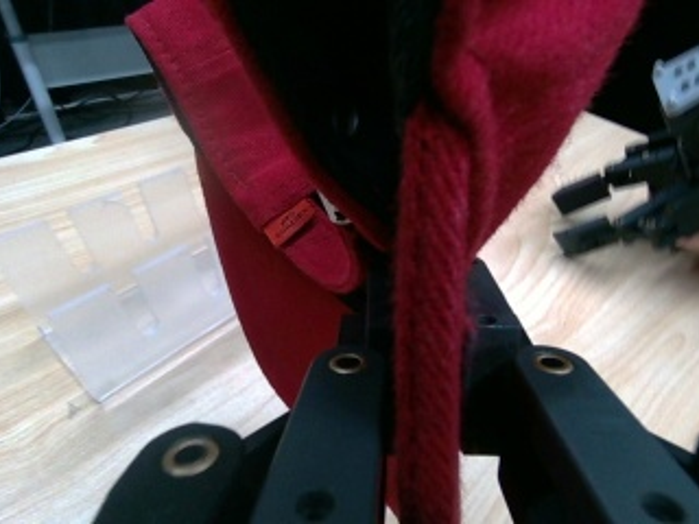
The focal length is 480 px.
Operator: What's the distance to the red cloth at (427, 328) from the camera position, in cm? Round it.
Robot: 6 centimeters
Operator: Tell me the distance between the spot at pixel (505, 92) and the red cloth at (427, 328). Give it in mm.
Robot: 33 millimeters
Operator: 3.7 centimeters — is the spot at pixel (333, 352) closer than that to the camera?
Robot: No
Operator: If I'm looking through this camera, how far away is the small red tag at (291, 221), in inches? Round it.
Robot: 5 inches
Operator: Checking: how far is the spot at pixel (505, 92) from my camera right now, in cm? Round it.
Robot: 6 centimeters
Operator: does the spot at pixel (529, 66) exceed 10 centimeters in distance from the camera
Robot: No
